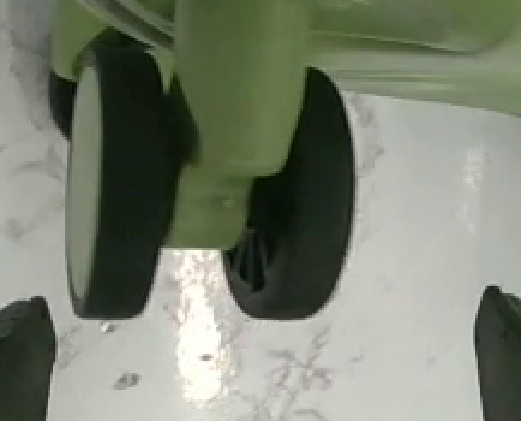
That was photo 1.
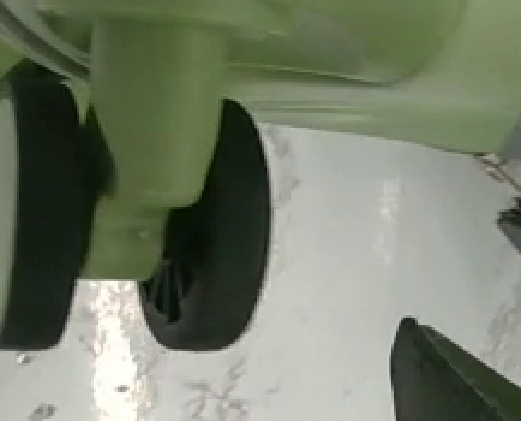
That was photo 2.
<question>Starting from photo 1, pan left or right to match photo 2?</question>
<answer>Right.</answer>
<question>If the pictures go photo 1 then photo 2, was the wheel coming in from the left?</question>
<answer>No.</answer>
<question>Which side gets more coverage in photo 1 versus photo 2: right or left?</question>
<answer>Left.</answer>
